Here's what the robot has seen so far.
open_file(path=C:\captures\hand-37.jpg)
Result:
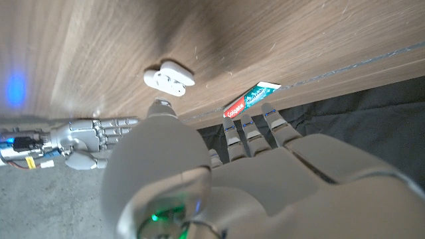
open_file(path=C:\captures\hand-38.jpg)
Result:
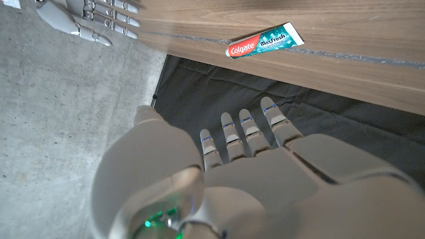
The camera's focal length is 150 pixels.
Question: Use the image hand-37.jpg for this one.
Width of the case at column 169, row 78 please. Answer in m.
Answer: 0.047 m

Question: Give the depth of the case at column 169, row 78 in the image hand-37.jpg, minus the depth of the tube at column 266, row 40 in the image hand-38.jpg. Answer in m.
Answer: -0.081 m

